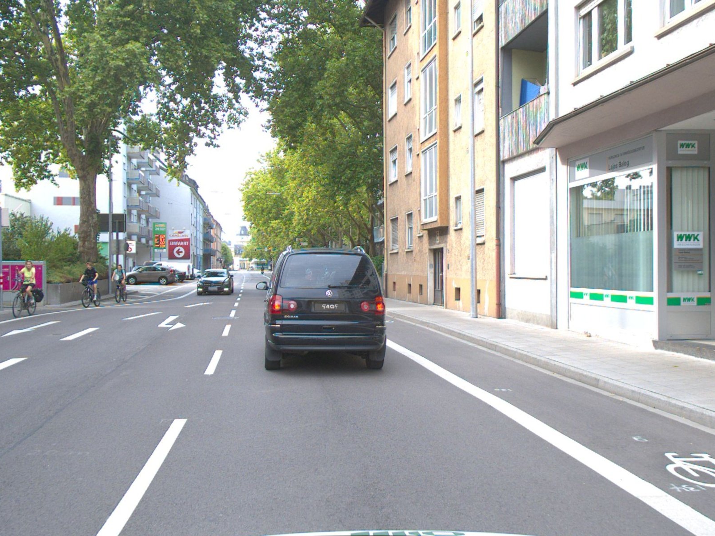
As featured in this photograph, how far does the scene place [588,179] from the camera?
45.9 feet

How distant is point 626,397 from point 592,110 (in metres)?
5.29

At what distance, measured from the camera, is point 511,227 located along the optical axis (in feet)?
59.7

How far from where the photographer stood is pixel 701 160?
11.6 meters

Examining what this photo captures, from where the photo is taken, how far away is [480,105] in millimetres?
20985

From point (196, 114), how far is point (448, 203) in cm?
3222

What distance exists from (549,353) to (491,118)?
935 cm

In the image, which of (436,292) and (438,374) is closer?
(438,374)

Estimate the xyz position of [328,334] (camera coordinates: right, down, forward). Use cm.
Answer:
(-38, 83, 945)

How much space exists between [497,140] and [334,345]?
439 inches

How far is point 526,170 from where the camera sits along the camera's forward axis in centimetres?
1720

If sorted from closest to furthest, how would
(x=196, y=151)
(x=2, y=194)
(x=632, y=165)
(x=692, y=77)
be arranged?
(x=692, y=77), (x=632, y=165), (x=196, y=151), (x=2, y=194)

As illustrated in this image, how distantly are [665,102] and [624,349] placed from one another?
377 cm

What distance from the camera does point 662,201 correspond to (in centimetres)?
1159

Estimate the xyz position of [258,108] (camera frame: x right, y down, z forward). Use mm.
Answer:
(-5958, -9191, 43579)

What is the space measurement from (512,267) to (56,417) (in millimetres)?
13056

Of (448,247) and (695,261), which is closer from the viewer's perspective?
(695,261)

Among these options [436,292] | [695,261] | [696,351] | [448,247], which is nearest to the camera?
[696,351]

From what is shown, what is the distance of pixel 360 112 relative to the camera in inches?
1709

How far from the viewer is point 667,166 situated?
37.9ft

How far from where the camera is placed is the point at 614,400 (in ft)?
26.9

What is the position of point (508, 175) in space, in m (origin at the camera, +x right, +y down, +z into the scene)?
(3.86, -2.27, 18.42)

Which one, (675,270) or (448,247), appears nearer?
(675,270)
